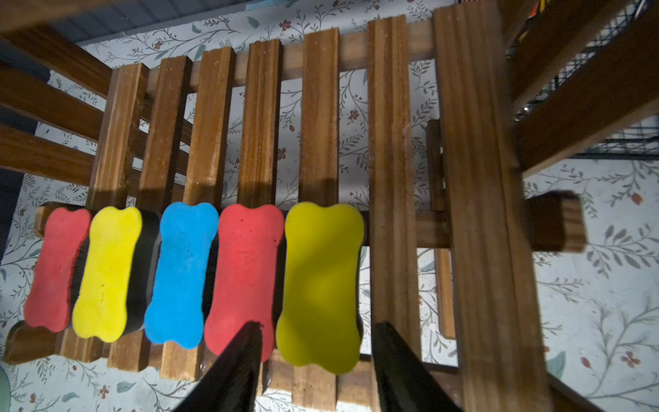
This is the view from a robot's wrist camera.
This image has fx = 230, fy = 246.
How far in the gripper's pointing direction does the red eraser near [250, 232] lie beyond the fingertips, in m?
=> 0.040 meters more.
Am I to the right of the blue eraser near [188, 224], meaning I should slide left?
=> yes
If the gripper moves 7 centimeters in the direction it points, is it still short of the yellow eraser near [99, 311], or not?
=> no
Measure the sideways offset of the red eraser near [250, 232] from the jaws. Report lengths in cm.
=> Something like 3.7 centimeters left.
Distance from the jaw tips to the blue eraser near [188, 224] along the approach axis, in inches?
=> It's 2.0 inches.
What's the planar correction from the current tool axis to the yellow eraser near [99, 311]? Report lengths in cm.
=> It's 12.8 centimeters left and 2.5 centimeters down in the gripper's frame.
